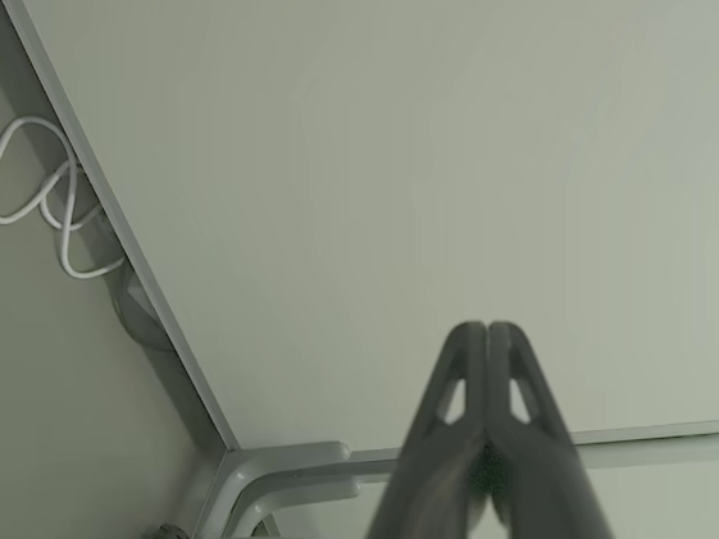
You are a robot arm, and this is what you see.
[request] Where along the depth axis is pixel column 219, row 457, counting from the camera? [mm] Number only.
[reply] 1085
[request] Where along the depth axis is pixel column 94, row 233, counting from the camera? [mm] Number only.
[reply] 879
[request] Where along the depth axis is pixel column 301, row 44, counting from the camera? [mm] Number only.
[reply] 662
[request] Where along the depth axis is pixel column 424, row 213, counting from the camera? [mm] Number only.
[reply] 730
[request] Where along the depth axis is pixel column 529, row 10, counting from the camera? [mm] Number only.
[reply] 597
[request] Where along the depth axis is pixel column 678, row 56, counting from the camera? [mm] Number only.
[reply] 583
